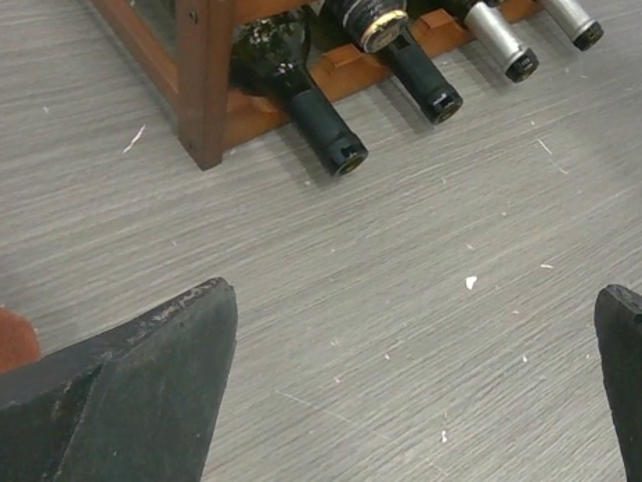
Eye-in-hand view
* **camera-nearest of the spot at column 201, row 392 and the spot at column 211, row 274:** The spot at column 201, row 392
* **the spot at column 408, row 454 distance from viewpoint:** 34.4 cm
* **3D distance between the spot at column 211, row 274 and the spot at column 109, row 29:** 20.1 cm
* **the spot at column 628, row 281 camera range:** 42.7 cm
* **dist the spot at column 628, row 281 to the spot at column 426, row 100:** 20.7 cm
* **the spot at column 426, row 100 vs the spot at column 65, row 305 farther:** The spot at column 426, row 100
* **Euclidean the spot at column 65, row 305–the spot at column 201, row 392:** 24.8 cm
